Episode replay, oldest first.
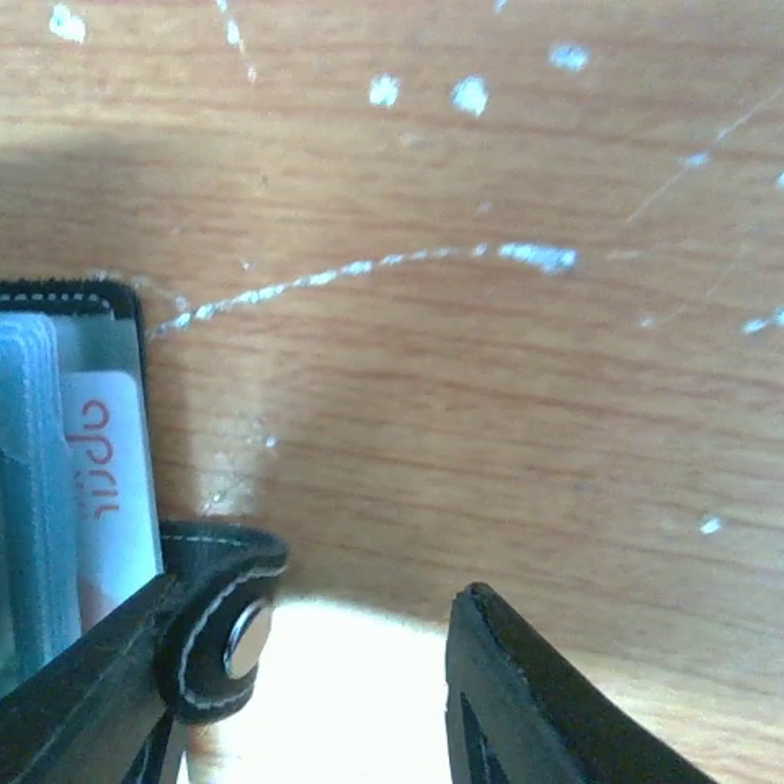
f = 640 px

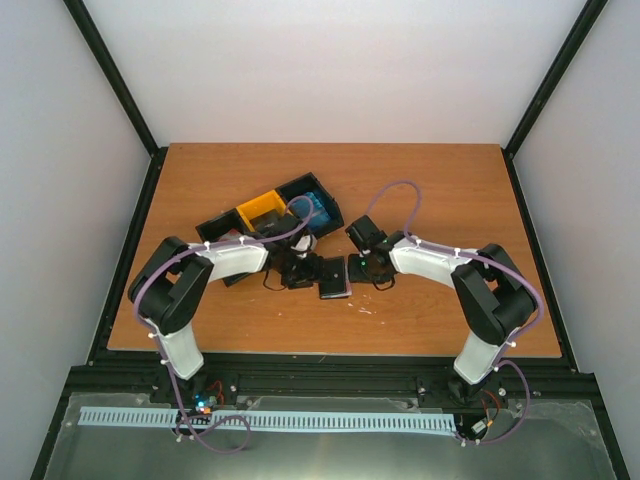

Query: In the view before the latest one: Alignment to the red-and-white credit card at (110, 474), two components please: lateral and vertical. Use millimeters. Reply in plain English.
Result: In the wrist camera view, aligning the jaws with the red-and-white credit card at (110, 474) takes a move of 33 mm to the left and 16 mm up.
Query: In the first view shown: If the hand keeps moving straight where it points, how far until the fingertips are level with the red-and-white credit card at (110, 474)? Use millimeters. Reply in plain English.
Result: The forward distance from the fingertips along the tool axis to the red-and-white credit card at (110, 474) is 11 mm.
